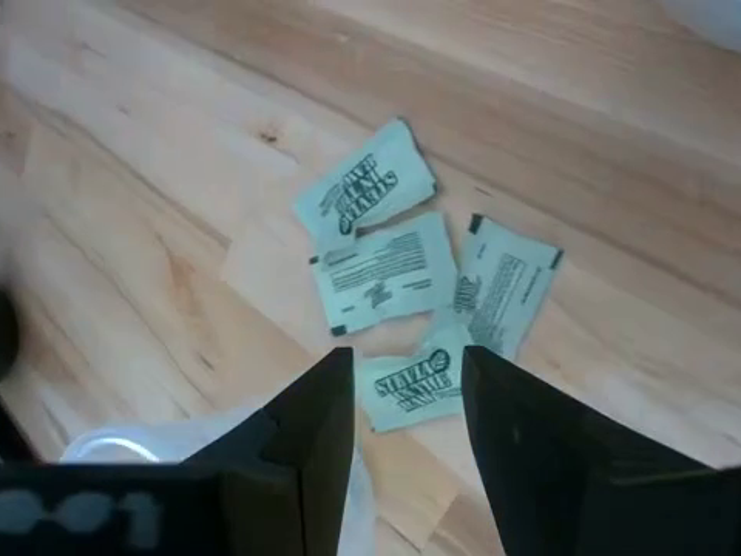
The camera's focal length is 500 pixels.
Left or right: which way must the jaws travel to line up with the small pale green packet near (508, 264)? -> right
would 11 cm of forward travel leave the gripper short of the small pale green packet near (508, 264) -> Nope.
